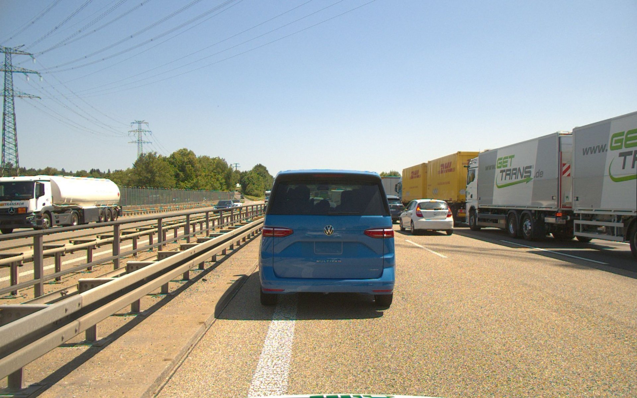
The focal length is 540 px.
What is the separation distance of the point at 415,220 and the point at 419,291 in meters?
14.1

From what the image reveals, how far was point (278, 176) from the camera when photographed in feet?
23.0

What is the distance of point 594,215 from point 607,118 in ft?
11.3

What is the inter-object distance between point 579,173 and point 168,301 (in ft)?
44.1

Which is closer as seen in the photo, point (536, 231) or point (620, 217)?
point (620, 217)

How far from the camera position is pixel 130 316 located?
21.1ft

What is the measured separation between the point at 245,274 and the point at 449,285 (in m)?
3.72

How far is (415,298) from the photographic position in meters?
8.16

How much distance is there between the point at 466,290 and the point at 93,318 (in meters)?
6.41

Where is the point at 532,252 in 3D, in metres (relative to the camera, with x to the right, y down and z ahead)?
(6.03, 1.57, 15.48)

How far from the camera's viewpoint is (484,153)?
25.0m

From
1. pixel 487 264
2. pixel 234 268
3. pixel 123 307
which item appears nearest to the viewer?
pixel 123 307

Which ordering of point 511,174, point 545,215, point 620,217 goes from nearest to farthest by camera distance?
1. point 620,217
2. point 545,215
3. point 511,174

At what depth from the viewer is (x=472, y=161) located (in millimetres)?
27158

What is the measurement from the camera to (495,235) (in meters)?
22.8

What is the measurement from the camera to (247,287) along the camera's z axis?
9.10 m

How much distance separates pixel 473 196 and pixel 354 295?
19.7 m

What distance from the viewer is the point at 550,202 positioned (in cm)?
1830

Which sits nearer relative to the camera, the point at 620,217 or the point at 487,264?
the point at 487,264

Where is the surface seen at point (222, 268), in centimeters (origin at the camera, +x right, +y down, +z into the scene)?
(-204, 140, 1079)

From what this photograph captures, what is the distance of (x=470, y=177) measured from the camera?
27.4 meters

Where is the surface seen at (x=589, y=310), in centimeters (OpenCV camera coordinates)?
(369, 153, 744)

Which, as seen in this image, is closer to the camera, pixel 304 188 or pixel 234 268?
pixel 304 188
